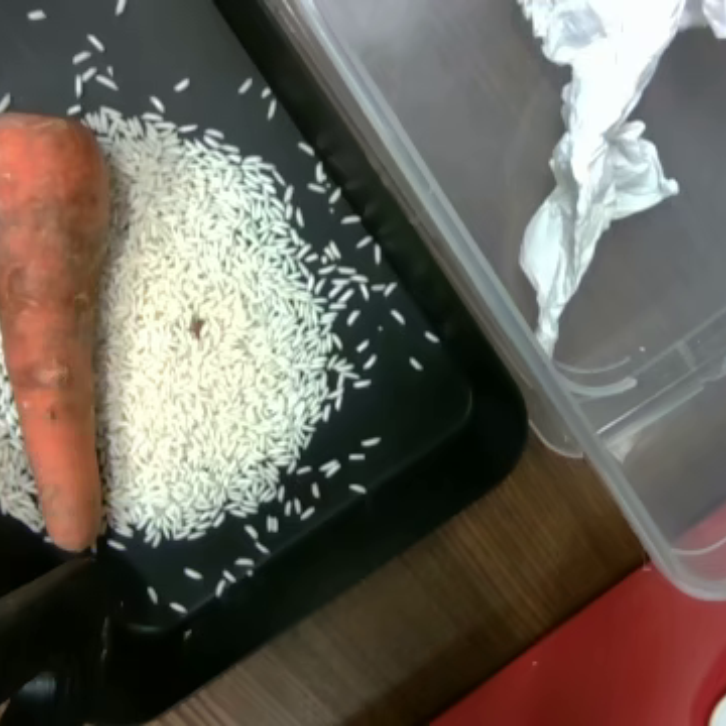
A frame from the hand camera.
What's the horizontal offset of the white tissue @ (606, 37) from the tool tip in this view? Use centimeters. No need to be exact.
6 cm to the right
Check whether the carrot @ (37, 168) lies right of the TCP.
no
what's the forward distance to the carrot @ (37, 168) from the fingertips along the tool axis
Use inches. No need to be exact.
around 5 in
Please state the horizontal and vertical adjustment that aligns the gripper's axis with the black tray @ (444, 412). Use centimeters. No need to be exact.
1 cm to the right / 6 cm down
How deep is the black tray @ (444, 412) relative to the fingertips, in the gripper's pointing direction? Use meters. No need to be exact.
around 0.15 m
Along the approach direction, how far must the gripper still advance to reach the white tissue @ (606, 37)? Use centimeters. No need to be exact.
around 16 cm
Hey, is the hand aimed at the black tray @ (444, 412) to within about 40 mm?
no
